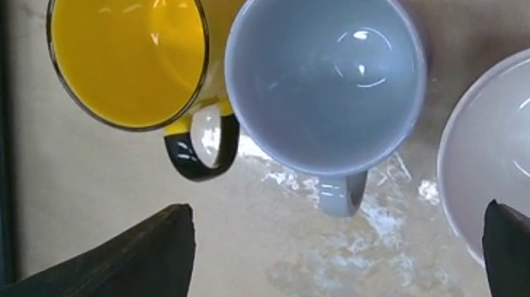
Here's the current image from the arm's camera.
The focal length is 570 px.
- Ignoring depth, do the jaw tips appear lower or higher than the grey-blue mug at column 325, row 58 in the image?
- lower
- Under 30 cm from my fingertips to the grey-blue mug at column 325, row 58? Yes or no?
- yes
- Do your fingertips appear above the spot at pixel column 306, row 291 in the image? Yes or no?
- yes
